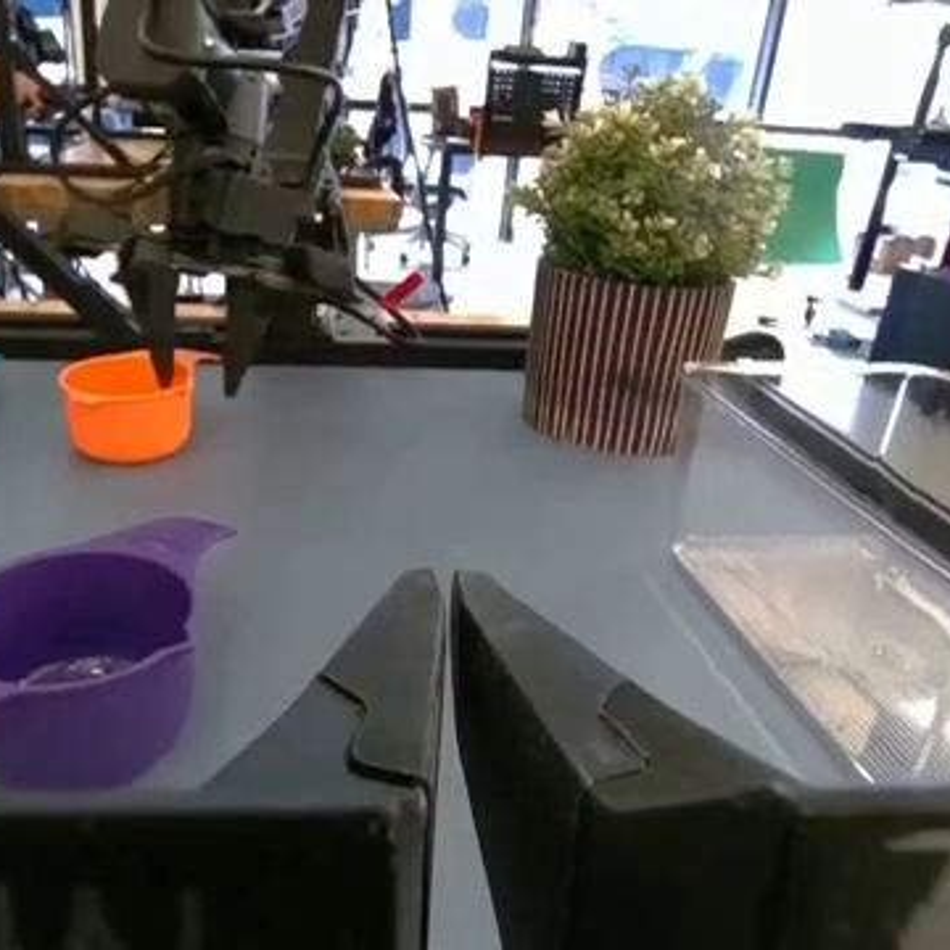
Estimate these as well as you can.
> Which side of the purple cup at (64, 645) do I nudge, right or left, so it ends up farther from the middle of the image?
Right
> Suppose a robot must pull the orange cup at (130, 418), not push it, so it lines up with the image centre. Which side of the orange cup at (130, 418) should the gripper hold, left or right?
Right
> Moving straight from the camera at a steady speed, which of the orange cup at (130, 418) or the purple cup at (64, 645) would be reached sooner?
The purple cup
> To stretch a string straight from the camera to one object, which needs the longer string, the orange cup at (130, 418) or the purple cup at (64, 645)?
The orange cup
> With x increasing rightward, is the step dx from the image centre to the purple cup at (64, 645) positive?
No
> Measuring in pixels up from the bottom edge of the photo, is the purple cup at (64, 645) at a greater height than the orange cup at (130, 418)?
No
